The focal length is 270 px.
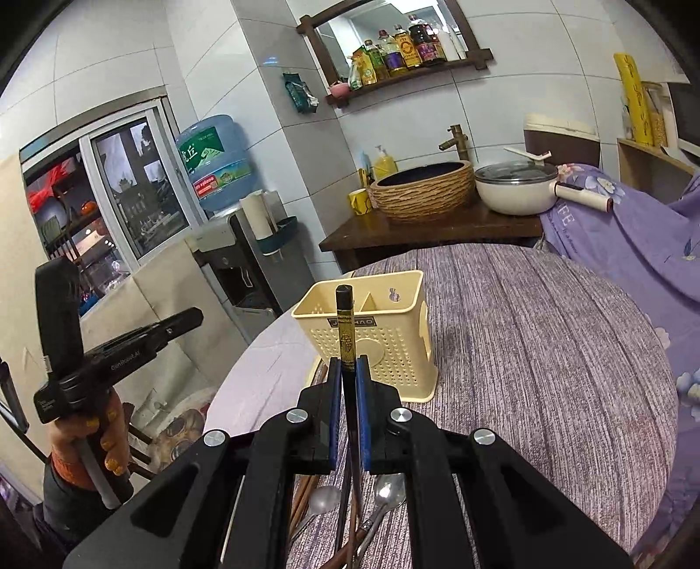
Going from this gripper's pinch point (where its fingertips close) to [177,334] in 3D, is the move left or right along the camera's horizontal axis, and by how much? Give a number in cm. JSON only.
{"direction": "left", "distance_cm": 14.7}

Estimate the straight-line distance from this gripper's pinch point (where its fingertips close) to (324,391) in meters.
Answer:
0.042

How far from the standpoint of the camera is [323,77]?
984 millimetres

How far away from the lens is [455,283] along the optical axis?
0.505 m

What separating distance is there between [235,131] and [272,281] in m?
0.657

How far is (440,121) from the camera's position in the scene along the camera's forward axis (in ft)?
3.024

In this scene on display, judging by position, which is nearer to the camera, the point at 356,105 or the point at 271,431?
the point at 271,431

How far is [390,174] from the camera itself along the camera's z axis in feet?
3.673

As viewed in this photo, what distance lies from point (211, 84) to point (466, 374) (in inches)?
55.77

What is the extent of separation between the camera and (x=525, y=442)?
212 millimetres

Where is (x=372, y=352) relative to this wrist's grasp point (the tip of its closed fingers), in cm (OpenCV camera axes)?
(2.4, 2.7, 16.1)

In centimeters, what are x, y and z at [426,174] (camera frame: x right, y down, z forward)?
(31.6, -49.6, 99.8)

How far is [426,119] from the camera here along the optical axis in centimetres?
94.4

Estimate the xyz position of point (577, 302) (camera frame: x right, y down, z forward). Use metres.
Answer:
(0.378, 0.012, 0.328)

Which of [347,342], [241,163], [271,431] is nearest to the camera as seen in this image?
[271,431]

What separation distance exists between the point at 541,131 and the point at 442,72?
49.2 cm

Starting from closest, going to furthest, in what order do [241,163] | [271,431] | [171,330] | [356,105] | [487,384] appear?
1. [271,431]
2. [171,330]
3. [487,384]
4. [241,163]
5. [356,105]

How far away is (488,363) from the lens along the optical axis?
1.066 feet

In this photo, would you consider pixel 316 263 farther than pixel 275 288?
Yes

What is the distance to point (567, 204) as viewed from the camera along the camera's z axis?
1.719 ft

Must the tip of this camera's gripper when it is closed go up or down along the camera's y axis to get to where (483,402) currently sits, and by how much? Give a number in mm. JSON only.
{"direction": "down", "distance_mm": 95}

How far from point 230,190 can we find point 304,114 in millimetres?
446

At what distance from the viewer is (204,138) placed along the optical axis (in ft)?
2.547

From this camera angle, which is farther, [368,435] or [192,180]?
[192,180]

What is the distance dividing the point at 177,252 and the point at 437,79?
1.344m

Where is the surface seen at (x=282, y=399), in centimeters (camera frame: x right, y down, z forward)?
(-10.9, 16.9, 40.4)

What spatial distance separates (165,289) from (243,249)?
0.423 m
